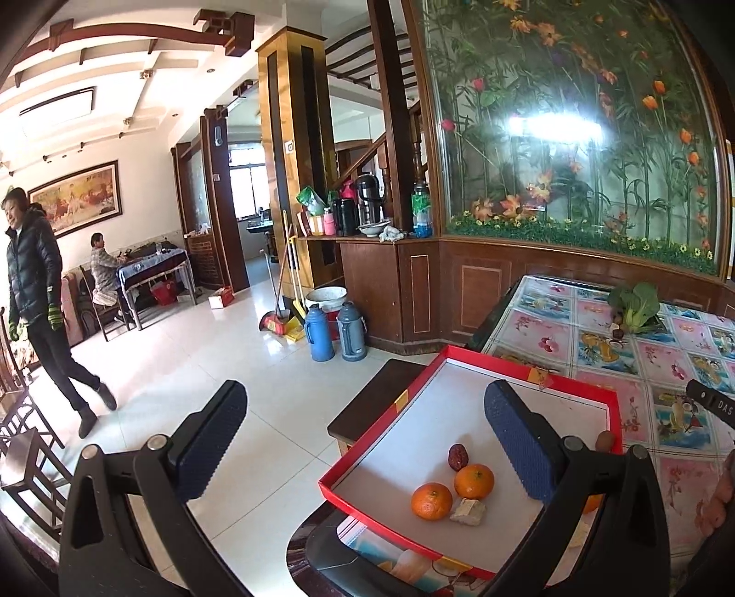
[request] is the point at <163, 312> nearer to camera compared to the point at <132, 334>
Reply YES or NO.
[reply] NO
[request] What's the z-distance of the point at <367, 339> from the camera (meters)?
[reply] 1.8
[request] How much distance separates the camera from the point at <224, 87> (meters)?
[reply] 2.1
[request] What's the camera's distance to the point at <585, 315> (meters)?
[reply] 0.5
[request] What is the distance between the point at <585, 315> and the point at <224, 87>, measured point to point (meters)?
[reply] 3.5
